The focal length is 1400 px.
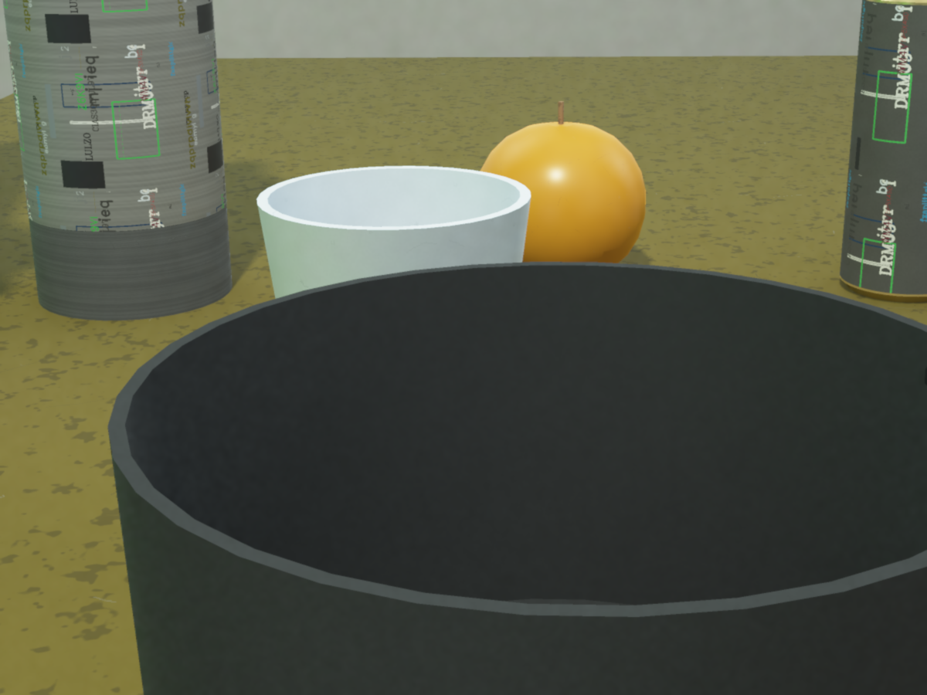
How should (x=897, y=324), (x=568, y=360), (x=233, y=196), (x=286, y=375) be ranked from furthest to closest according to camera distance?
(x=233, y=196) → (x=568, y=360) → (x=286, y=375) → (x=897, y=324)

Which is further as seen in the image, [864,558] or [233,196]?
[233,196]

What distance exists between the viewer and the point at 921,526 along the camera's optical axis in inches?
11.76

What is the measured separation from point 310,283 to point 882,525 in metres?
0.164

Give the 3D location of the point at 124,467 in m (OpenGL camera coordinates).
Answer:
(-0.056, -0.020, -0.232)

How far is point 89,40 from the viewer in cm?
56.8

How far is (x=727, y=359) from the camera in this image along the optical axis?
33.6 cm

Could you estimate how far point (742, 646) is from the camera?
18.8cm

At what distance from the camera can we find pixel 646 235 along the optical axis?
2.401 feet

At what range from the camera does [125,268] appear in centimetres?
60.1

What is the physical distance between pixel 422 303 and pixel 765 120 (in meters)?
0.753

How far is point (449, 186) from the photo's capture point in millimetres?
439

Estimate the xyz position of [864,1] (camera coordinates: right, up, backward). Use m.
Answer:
(0.171, 0.148, -0.597)

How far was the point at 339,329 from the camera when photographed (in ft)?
1.081

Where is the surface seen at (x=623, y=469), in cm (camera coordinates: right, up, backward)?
(4.1, -3.1, -35.6)

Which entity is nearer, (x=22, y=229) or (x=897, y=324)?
(x=897, y=324)

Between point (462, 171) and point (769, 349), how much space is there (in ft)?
0.461

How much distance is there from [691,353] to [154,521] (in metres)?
0.162

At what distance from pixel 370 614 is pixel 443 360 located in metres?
0.156

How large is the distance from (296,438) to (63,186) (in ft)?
1.009

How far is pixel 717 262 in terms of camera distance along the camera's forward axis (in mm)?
683

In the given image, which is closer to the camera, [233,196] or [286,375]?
[286,375]

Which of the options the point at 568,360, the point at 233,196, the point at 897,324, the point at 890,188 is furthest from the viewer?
the point at 233,196
